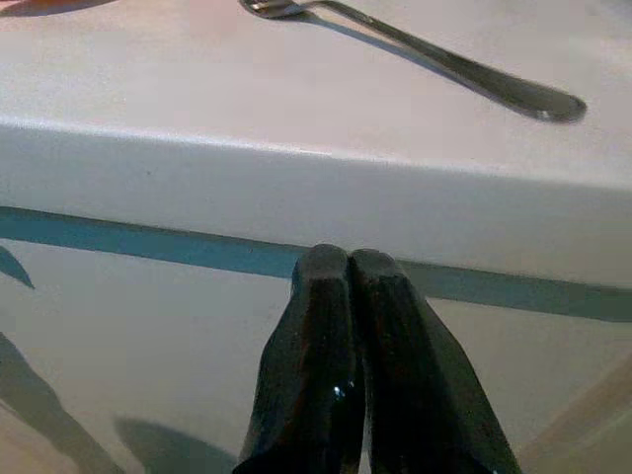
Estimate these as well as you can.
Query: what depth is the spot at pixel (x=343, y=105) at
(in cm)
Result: The spot at pixel (x=343, y=105) is at a depth of 11.5 cm.
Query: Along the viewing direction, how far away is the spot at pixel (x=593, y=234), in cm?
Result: Along the camera's viewing axis, the spot at pixel (x=593, y=234) is 10.4 cm out.
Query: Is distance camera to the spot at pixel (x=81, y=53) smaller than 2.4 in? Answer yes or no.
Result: no
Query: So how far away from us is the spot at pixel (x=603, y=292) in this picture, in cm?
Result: Along the camera's viewing axis, the spot at pixel (x=603, y=292) is 12.3 cm out.
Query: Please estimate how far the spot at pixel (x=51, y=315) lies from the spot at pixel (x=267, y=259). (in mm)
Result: The segment joining the spot at pixel (x=51, y=315) and the spot at pixel (x=267, y=259) has a length of 147 mm.
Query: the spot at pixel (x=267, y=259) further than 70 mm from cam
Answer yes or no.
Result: yes
